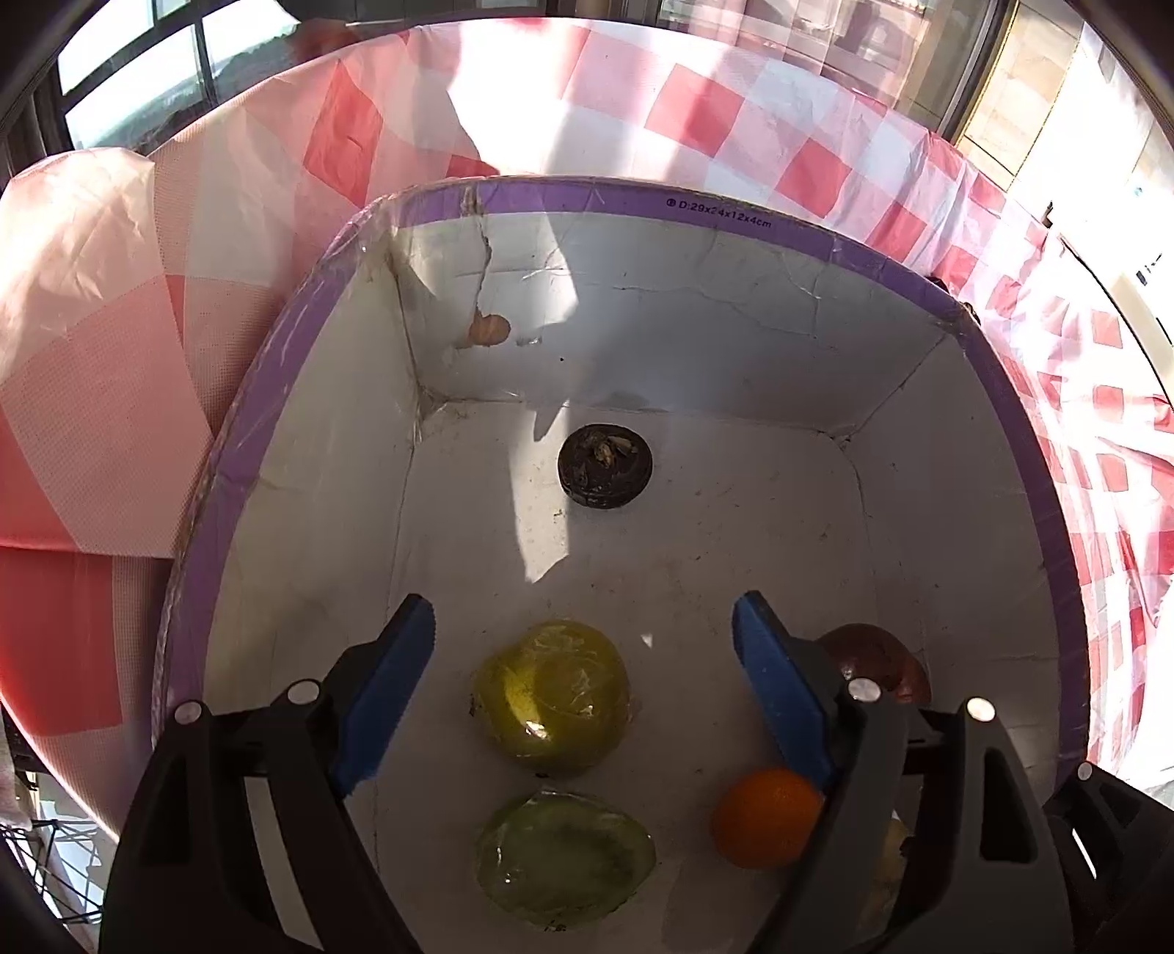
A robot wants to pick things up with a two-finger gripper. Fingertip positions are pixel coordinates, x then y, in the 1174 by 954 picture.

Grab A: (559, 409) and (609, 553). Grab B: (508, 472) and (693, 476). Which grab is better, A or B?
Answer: B

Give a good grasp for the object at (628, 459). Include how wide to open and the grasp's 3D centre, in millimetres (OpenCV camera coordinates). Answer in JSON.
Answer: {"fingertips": [[522, 465], [681, 477]], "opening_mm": 71, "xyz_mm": [8, -5, 200]}

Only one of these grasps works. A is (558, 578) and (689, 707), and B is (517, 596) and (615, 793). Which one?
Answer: B

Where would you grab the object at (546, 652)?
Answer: [[494, 776], [624, 617]]

